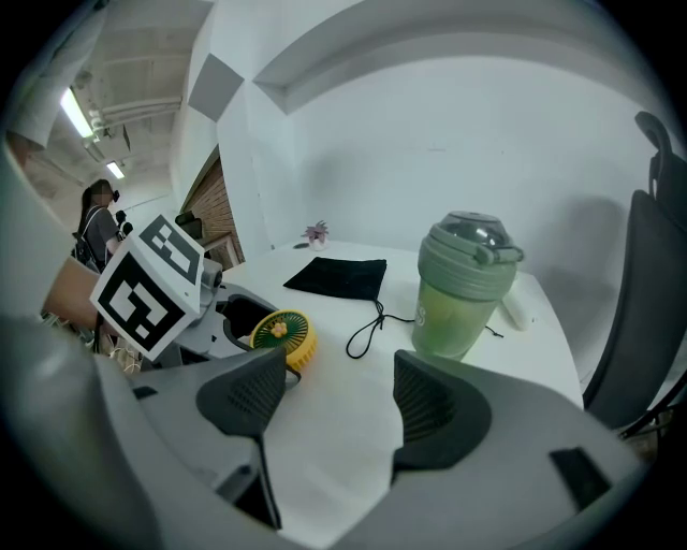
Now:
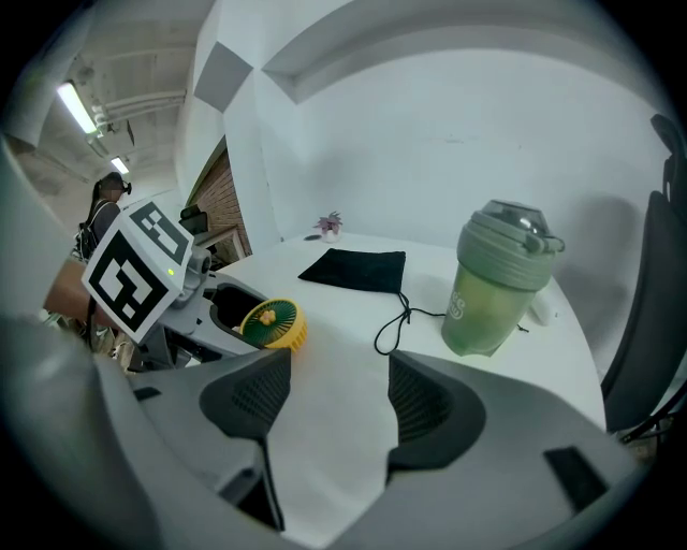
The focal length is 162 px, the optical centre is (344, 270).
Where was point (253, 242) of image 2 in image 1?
[244, 249]
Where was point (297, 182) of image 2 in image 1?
[287, 191]
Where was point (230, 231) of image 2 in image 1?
[224, 238]
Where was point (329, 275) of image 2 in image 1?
[311, 283]
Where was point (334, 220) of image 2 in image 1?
[320, 230]
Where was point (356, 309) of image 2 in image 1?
[335, 316]
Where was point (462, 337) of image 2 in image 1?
[427, 343]
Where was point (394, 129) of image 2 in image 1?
[378, 139]
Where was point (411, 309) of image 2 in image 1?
[385, 316]
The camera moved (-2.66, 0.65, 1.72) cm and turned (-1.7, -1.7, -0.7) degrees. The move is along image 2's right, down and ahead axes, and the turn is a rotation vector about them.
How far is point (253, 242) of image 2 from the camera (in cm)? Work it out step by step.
In image 1: (244, 249)
Lens distortion: too large to triangulate
Depth by eye ~ 83.9 cm
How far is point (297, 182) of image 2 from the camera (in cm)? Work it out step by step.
In image 1: (287, 191)
Lens distortion: too large to triangulate
Depth by eye ~ 62.2 cm
